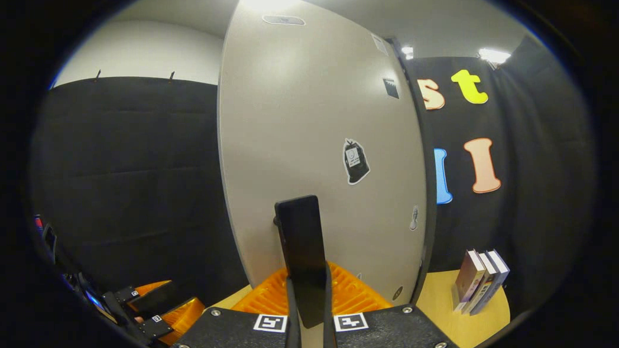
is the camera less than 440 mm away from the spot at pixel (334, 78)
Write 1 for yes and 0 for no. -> 1
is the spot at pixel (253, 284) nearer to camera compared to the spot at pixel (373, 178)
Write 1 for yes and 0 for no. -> 1
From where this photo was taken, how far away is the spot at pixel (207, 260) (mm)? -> 903 mm
